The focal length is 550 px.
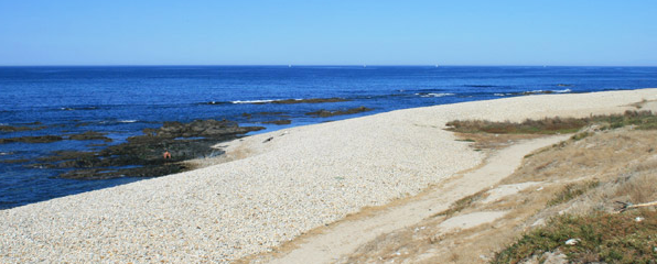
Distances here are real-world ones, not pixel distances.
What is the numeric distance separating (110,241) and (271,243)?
371 centimetres

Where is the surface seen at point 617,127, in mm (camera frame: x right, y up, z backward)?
(12348, 210, -23217)

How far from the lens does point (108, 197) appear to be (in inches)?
668

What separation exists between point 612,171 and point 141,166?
20.5 metres

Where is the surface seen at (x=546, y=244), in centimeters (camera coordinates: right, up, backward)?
(295, -153, -738)

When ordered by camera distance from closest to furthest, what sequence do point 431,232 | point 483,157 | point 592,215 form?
point 592,215, point 431,232, point 483,157

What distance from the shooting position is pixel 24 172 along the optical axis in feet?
81.9

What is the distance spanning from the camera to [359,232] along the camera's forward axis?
1351cm

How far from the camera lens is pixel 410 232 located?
12.1m

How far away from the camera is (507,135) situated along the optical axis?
30.3 meters

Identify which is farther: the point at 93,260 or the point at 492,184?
the point at 492,184

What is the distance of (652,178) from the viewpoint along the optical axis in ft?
32.8

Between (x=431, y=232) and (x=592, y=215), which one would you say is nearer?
(x=592, y=215)

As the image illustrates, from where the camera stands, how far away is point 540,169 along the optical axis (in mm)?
17018

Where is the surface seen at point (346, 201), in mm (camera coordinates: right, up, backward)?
(553, -2115, -16539)

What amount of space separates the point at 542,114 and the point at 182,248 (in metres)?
30.5

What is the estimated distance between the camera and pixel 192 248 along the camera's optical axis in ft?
41.1

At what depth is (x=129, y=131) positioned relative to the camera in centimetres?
3912

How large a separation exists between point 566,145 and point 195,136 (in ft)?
78.6

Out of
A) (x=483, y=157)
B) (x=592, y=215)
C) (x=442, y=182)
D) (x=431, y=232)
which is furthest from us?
(x=483, y=157)

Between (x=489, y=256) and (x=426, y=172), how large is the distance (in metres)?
11.9

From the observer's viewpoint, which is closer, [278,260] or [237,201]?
[278,260]

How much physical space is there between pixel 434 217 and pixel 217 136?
25.4 m
